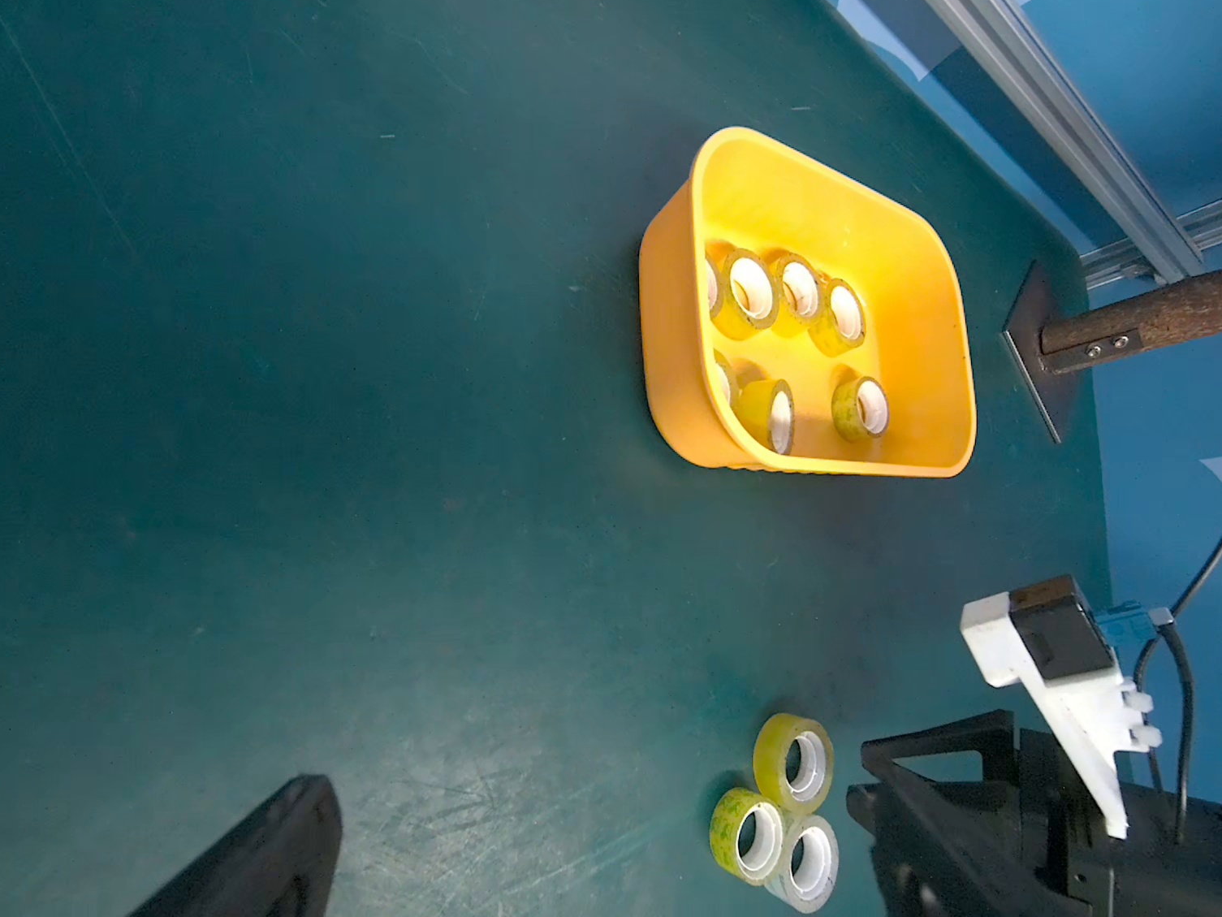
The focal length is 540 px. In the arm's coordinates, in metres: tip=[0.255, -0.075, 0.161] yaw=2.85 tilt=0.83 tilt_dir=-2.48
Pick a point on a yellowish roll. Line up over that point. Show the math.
Yellowish roll: pixel (787, 732)
Where the gripper would land: (410, 655)
Gap right in the picture ≈ 0.201 m
Gap up in the picture ≈ -0.054 m
Picture right, in the arm's axes = (cos(yaw), sin(yaw)) = (cos(2.85), sin(2.85)) = (-0.958, 0.287)
Picture up, in the arm's axes = (-sin(yaw), cos(yaw)) = (-0.287, -0.958)
Move = gap right × picture right + gap up × picture up = 0.201 × (-0.958, 0.287) + (-0.054) × (-0.287, -0.958) = (-0.177, 0.109) m
Goal = tip + move = (0.255, -0.075) + (-0.177, 0.109) = (0.078, 0.034) m
Distance to move = √((-0.177)² + 0.109²) = 0.208 m
Lined up already (within 0.02 m)? 0.208 ≥ 0.02, so no
